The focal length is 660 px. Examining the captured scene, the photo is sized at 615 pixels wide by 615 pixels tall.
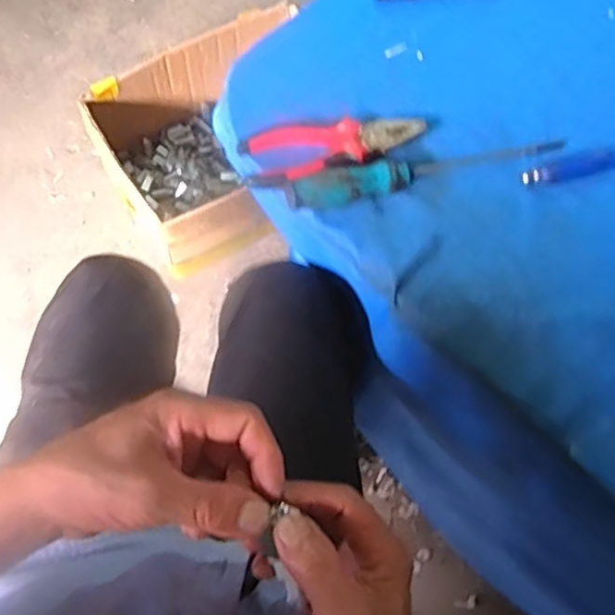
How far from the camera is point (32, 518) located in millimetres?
331

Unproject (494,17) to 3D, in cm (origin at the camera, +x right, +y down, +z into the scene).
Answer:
(17.7, -27.4, 63.3)

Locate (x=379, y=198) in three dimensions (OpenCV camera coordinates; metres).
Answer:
(0.059, -0.089, 0.544)

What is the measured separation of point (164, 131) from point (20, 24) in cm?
44.7

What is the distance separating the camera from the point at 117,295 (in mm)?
659

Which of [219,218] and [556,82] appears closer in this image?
[556,82]

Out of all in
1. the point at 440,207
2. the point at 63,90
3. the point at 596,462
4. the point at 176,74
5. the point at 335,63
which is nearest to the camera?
the point at 596,462

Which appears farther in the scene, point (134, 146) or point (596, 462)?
point (134, 146)

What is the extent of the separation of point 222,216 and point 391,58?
52.3cm

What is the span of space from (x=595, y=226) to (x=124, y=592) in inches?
18.08

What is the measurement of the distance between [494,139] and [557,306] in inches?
6.24

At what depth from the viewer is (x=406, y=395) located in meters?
0.718

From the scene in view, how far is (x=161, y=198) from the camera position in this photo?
4.044 feet

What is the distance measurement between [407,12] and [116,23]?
3.204 ft

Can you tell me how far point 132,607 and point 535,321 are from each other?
0.359 meters

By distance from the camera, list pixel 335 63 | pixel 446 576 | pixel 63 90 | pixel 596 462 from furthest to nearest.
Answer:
pixel 63 90 > pixel 446 576 > pixel 335 63 > pixel 596 462

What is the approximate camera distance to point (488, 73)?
60.7cm

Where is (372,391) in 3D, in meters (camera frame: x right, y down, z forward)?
(0.075, 0.097, 0.753)

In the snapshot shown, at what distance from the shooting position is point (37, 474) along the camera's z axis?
32.9cm

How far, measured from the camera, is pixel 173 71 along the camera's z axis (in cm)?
116.3

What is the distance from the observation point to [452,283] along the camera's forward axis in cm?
53.2

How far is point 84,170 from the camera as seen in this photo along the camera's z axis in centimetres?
126.1
